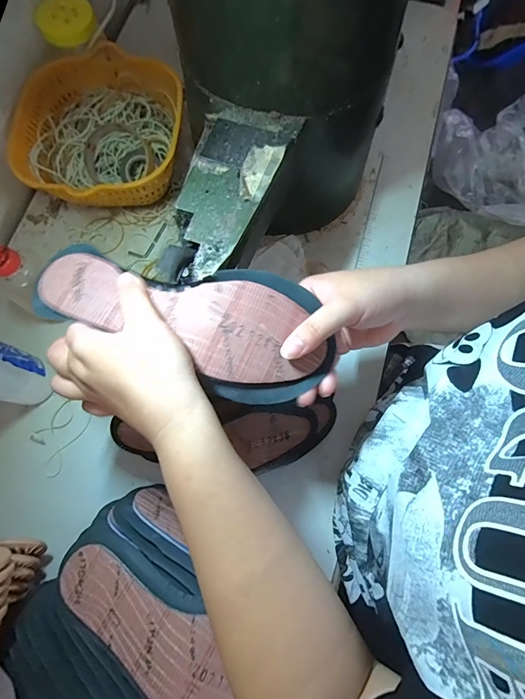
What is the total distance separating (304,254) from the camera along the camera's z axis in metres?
0.50

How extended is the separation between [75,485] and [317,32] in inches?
19.54

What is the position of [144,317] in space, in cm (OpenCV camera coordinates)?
(-7.9, -2.2, 25.4)

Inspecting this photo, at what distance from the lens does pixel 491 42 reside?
4.307 ft

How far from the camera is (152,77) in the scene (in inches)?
19.46

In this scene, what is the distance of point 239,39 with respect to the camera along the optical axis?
282mm

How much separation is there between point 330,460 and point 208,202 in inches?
11.92

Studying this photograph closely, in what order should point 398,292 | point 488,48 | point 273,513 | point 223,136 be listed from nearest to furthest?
1. point 273,513
2. point 398,292
3. point 223,136
4. point 488,48

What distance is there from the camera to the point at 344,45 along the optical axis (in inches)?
11.25

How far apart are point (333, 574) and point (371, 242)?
406mm

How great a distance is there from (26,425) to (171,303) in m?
0.29

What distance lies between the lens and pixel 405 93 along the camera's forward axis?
562 mm

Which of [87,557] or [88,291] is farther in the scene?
[87,557]

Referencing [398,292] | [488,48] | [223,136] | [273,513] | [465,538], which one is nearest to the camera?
[465,538]

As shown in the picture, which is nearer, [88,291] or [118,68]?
[88,291]

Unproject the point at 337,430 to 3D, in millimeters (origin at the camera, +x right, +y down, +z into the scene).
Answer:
(88, 94, 441)

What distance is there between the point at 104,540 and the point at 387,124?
64.2 centimetres

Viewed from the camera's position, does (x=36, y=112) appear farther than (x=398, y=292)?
Yes

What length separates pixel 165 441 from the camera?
0.24 meters

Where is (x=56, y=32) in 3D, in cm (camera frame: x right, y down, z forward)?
(-25.4, -39.2, 46.5)

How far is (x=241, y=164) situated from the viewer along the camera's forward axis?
0.32 meters

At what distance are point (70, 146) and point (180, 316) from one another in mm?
349

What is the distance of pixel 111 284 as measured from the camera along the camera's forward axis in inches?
11.68
